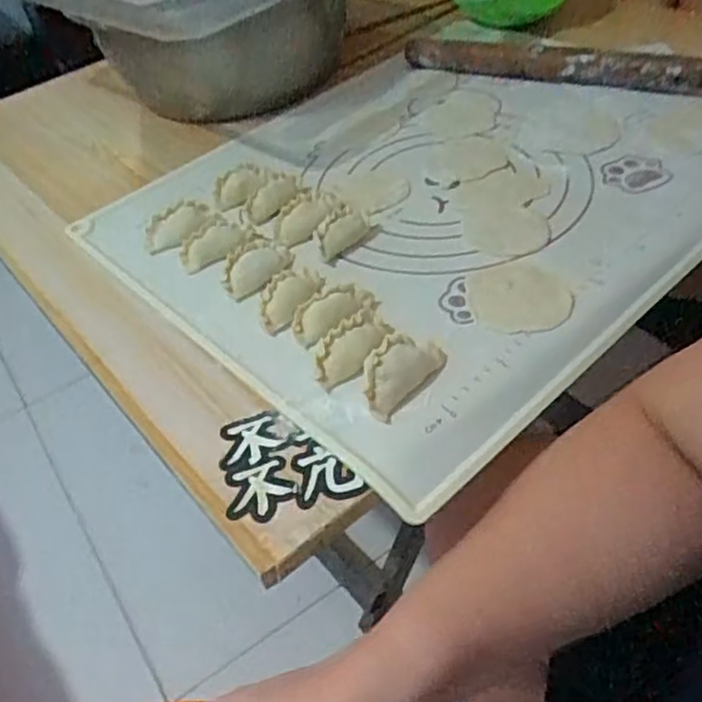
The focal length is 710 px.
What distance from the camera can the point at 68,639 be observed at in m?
1.012

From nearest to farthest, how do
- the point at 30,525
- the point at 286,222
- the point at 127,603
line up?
1. the point at 286,222
2. the point at 127,603
3. the point at 30,525

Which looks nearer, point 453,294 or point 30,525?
point 453,294

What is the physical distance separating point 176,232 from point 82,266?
2.97 inches

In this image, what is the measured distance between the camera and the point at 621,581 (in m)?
0.345

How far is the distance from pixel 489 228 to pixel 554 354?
12.9 cm

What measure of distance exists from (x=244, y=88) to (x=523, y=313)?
16.88 inches

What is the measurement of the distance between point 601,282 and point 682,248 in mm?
67

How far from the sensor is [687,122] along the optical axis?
0.583m

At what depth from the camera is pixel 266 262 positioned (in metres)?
0.502

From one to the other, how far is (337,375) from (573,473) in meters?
0.143

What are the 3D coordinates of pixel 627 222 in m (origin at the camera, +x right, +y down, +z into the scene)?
(0.194, -0.090, 0.497)

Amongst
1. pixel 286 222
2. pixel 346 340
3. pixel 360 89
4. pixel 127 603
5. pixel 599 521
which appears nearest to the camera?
pixel 599 521

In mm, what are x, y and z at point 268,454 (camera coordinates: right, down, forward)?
(-45, 57, 391)

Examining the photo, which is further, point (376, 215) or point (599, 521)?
point (376, 215)

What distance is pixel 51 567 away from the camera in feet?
3.466

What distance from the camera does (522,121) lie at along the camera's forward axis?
2.007 feet

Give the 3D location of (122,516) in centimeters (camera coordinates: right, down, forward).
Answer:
(-31.2, 22.6, 96.7)

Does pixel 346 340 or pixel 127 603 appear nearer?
pixel 346 340

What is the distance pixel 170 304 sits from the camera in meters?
0.501

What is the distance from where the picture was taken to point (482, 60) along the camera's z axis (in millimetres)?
679

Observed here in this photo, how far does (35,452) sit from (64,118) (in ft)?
1.931

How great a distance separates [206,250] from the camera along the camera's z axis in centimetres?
52.4
